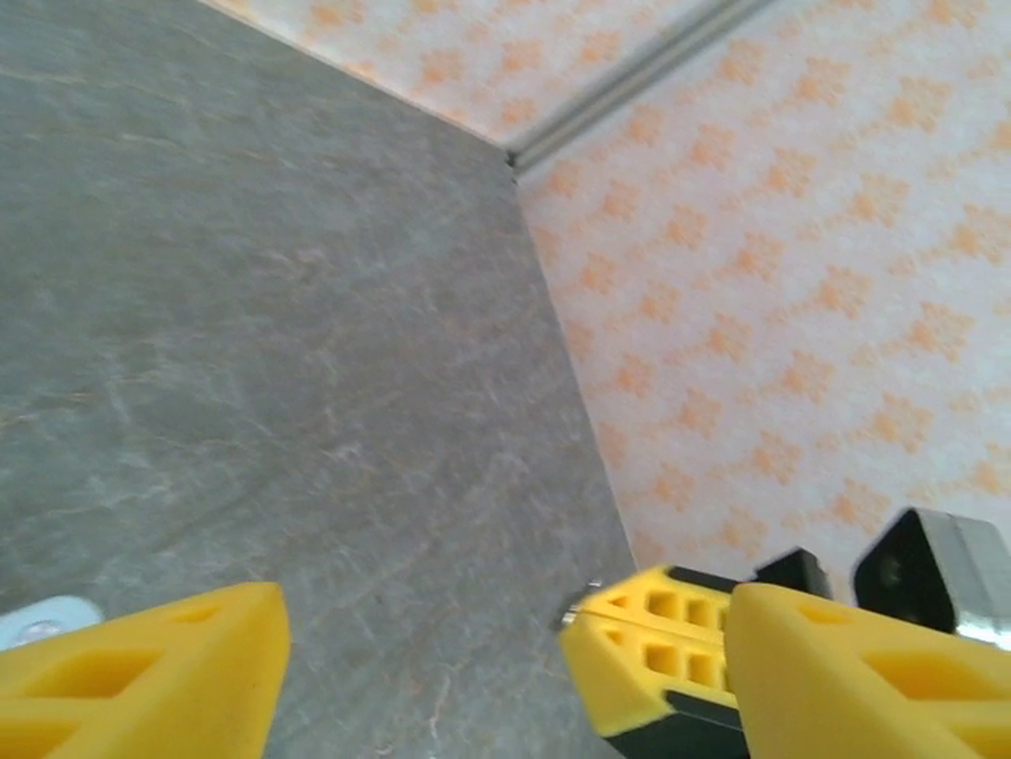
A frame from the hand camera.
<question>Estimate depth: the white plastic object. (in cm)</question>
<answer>The camera sees the white plastic object at a depth of 21.8 cm.</answer>
